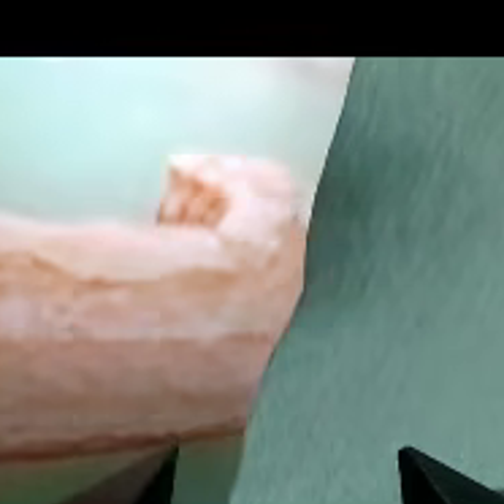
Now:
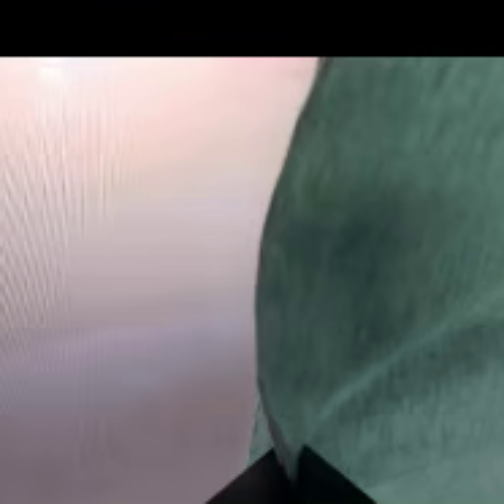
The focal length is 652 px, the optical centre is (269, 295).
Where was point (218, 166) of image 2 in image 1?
out of view
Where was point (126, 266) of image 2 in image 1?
out of view
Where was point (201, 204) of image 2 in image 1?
out of view
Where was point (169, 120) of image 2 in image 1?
out of view
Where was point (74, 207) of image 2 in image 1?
out of view
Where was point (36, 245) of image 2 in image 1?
out of view
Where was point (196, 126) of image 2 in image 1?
out of view
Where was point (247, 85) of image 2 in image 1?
out of view
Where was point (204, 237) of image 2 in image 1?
out of view
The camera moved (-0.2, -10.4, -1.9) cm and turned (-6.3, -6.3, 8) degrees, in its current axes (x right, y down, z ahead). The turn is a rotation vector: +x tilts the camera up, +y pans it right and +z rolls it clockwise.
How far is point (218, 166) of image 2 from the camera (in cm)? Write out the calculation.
Match in image 1: out of view, so can't triangulate
Depth ~ 18.1 cm
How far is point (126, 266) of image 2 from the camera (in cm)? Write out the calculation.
Match in image 1: out of view, so can't triangulate
Depth ~ 19.1 cm
